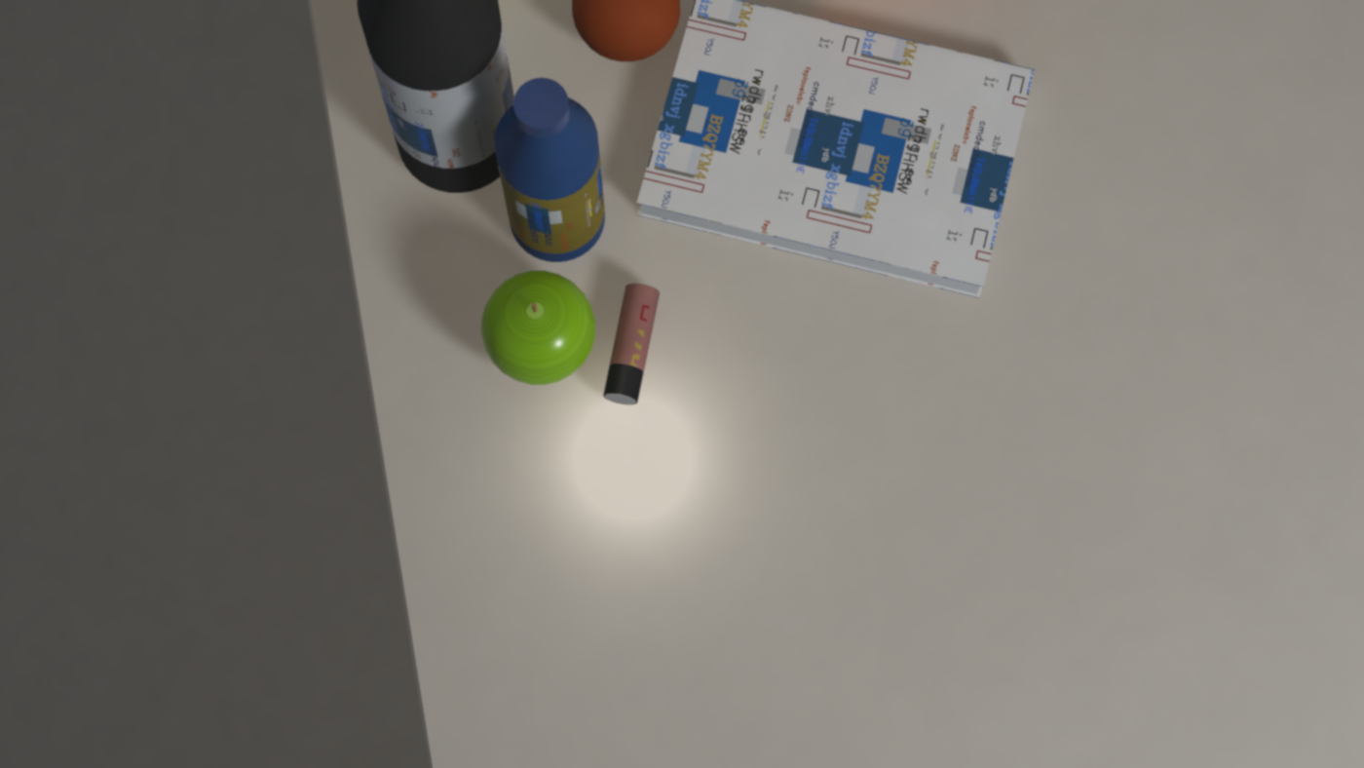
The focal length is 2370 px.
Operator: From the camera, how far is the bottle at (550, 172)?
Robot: Maybe 1.31 m.
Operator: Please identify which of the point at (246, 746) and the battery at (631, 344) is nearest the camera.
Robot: The battery at (631, 344) is closer.
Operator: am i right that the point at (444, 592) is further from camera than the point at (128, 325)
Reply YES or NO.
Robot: NO
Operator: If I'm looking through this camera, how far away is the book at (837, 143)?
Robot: The camera is 1.44 m from the book at (837, 143).
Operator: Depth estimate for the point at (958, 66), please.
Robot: Maybe 1.45 m.
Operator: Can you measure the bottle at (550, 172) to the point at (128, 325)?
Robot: Around 1.09 m, point to point.
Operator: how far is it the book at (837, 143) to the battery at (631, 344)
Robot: 0.18 m
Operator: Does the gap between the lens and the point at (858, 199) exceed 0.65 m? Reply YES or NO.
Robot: YES
